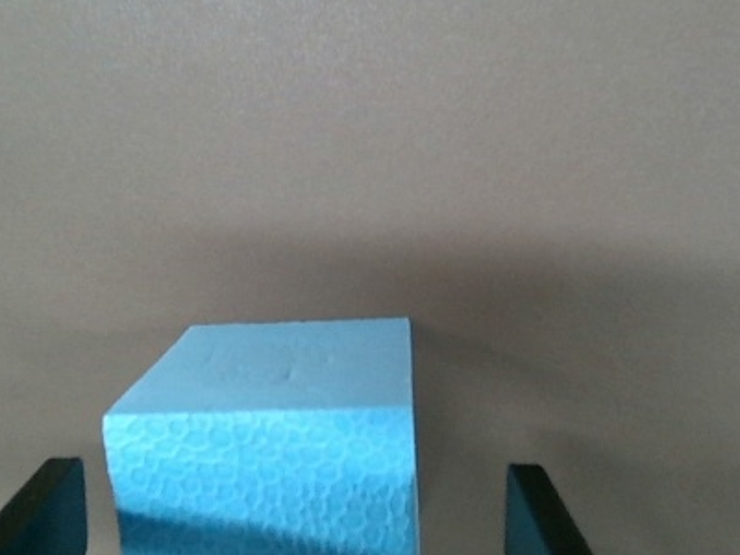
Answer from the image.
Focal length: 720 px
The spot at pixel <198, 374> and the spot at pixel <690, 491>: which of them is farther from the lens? spot at pixel <690, 491>
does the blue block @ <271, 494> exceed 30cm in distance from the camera No.
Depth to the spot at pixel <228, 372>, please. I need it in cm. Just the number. 15.3
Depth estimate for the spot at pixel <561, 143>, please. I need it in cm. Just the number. 17.9
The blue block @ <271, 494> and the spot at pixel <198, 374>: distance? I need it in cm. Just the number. 3.3
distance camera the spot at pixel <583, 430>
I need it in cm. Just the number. 19.4
